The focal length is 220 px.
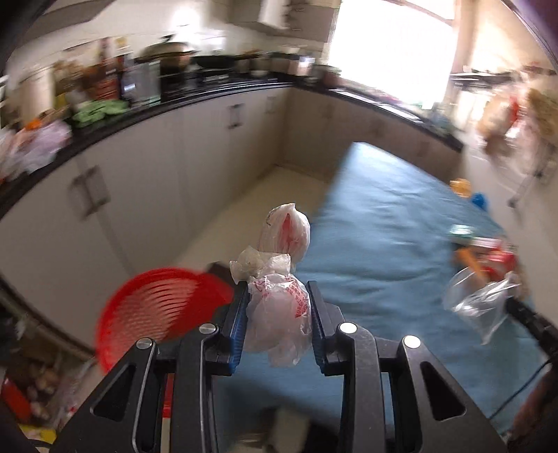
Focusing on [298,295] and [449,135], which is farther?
[449,135]

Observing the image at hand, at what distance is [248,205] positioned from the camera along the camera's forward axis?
1.416 metres

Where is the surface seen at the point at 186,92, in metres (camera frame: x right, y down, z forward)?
(-0.355, -0.544, 0.649)

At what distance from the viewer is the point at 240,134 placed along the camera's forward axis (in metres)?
1.097

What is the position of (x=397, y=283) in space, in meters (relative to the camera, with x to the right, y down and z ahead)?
(0.151, 0.065, 0.235)

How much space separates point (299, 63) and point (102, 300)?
1.876 metres

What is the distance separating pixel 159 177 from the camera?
69.4cm

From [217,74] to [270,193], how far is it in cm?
91.2

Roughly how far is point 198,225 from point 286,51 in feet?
4.841

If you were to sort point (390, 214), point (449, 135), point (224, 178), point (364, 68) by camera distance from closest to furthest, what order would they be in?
point (390, 214) → point (224, 178) → point (449, 135) → point (364, 68)

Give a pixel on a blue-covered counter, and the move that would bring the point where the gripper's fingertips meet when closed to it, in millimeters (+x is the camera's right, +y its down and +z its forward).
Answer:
(384,244), offset (154, -17, 153)

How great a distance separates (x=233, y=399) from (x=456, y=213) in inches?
24.57

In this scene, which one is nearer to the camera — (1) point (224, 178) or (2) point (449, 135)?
(1) point (224, 178)

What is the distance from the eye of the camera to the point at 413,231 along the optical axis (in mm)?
322

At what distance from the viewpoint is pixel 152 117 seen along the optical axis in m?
0.534

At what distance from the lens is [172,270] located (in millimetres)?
279

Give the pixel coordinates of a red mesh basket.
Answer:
(157, 310)

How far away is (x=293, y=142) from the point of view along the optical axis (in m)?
1.689

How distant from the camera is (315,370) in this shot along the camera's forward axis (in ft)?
0.513
